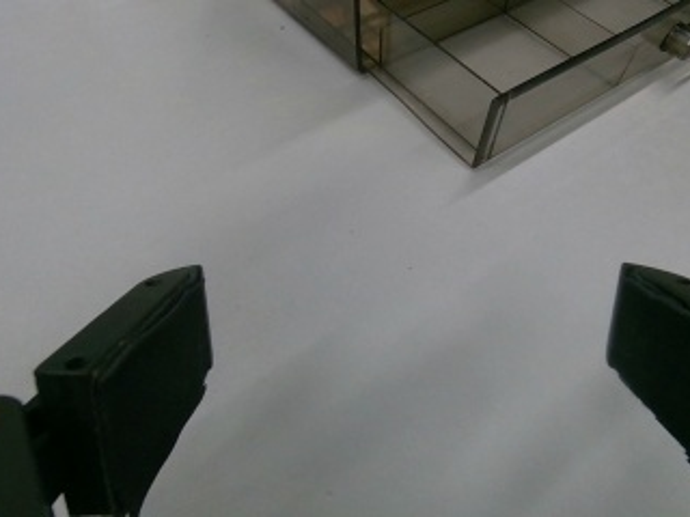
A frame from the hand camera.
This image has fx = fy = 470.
What is the distance between the drawer at x=503, y=74 and point x=566, y=408, measured point to point? Measure in meters. Reply in plain English.
=> Estimated: 0.140 m.
Quick one: depth of the drawer at x=503, y=74? Measure in meters. Reply in plain English.
=> 0.196 m, roughly.
Is it point x=497, y=300 or point x=430, y=87 that's farther from the camera? Reply in plain English.
=> Point x=430, y=87 is the farther one.
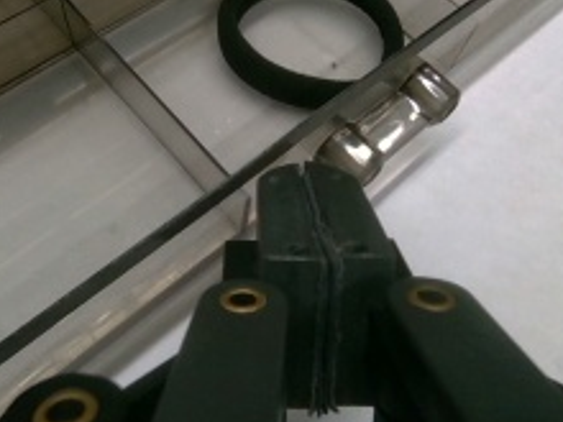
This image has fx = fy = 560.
What is the distance between point x=507, y=226 and point x=303, y=379, measured point to point? Measure in meters. Reply in plain English.
=> Estimated: 0.076 m.
Quick one: depth of point x=303, y=379? Measure in meters. Reply in plain English.
=> 0.076 m, roughly.
Is it point x=234, y=208 or point x=336, y=305 that's farther from the camera? Reply in plain English.
=> Point x=234, y=208 is the farther one.
